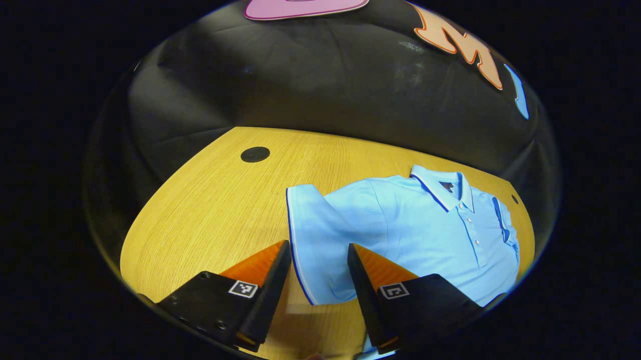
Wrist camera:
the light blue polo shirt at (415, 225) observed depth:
16.9 cm
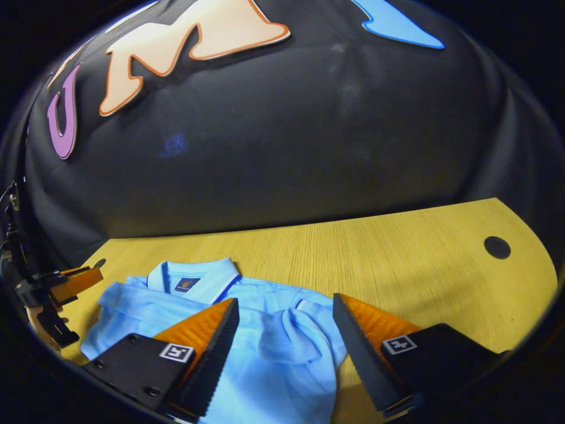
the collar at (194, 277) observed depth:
27.0 cm
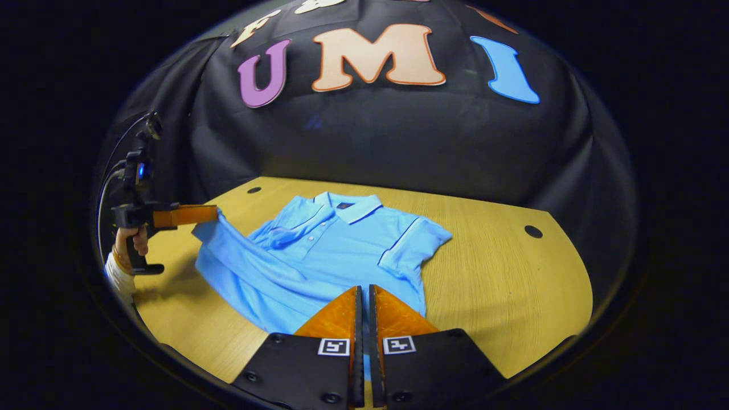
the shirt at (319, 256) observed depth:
28.3 cm
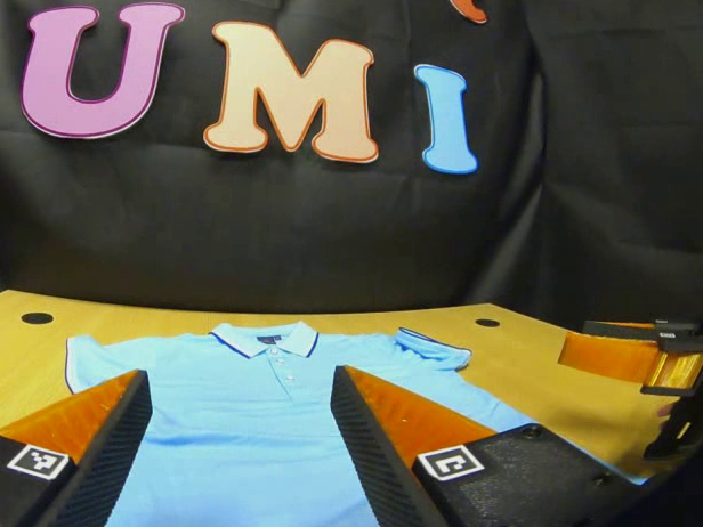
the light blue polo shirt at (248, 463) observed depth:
23.8 cm
